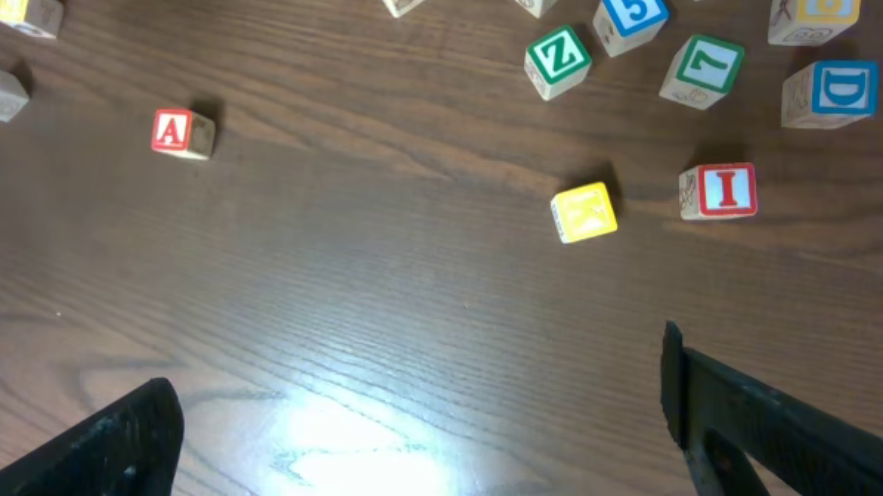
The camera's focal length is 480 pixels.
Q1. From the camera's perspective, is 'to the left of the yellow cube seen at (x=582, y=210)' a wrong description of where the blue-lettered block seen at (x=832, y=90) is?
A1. Yes

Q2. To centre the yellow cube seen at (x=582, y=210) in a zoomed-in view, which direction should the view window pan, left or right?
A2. Right

